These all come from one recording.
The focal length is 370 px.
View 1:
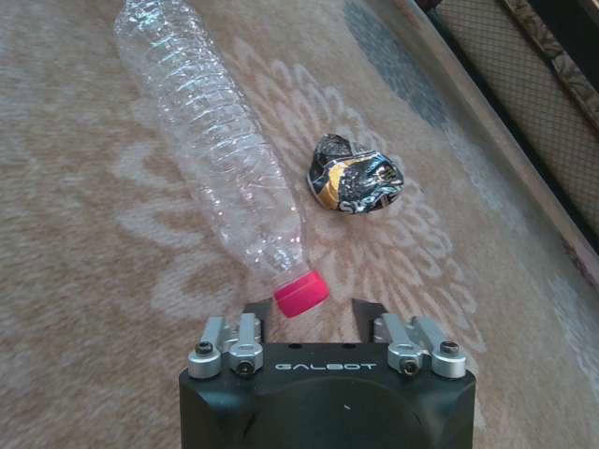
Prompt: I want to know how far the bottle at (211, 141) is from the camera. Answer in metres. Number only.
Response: 0.214

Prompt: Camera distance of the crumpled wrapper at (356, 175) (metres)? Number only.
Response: 0.348

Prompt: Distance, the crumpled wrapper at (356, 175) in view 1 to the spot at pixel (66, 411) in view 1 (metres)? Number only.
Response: 0.280

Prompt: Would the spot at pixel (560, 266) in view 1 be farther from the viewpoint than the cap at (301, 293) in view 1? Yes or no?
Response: yes

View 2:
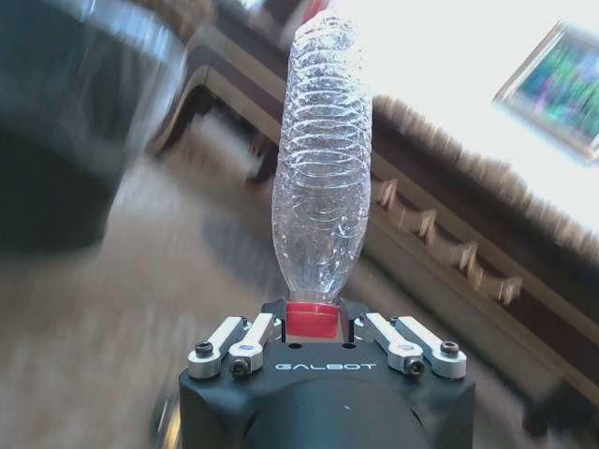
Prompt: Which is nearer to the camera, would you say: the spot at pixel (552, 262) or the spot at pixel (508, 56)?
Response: spot at pixel (552, 262)

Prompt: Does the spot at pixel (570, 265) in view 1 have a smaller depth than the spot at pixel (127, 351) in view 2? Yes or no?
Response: no

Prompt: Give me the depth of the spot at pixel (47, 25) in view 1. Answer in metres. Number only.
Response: 0.235

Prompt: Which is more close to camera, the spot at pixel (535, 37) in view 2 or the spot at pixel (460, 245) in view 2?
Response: spot at pixel (460, 245) in view 2

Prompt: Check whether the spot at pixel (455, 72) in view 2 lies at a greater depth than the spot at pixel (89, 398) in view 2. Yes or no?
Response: yes

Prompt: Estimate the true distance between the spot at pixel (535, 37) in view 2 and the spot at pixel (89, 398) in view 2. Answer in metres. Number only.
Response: 2.539

